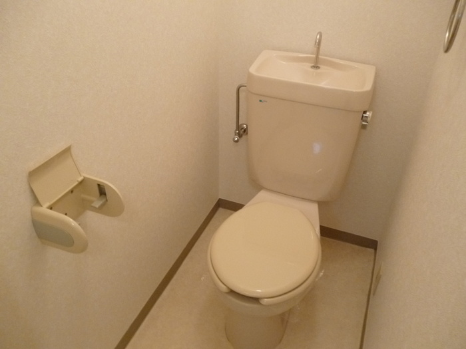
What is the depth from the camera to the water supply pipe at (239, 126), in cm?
159.4
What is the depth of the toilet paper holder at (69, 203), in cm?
87.8
